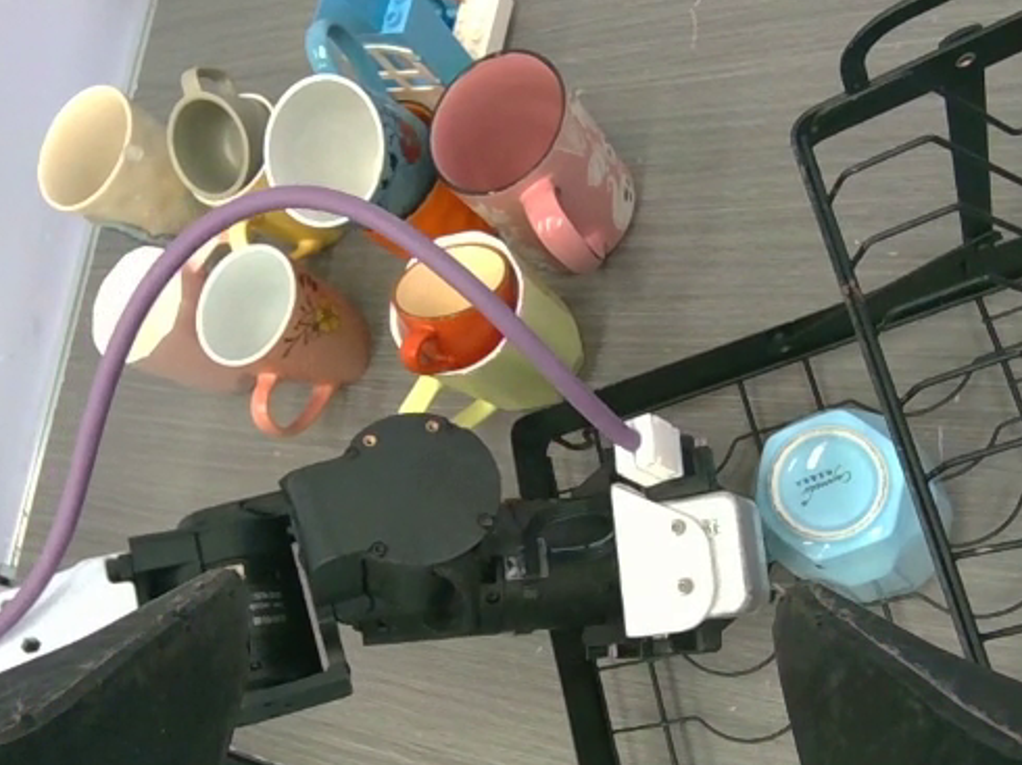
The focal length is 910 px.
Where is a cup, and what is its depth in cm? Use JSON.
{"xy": [276, 324], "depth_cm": 57.5}
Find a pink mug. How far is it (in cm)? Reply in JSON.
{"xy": [528, 165], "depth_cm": 48.0}
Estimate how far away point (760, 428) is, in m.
0.50
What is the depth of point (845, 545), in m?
0.36
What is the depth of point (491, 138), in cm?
49.4
